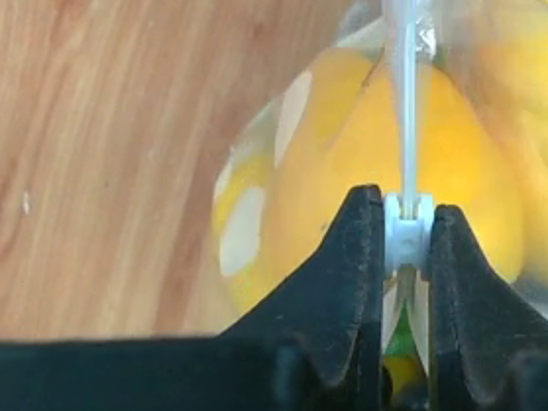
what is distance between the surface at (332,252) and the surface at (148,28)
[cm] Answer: Close to 32.4 cm.
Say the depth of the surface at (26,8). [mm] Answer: That's 426 mm.
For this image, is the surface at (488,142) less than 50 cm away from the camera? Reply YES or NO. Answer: YES
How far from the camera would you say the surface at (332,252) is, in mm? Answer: It's roughly 112 mm from the lens.
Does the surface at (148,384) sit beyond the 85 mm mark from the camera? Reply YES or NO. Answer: NO
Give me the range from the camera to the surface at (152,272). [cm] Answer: About 39.4 cm from the camera.
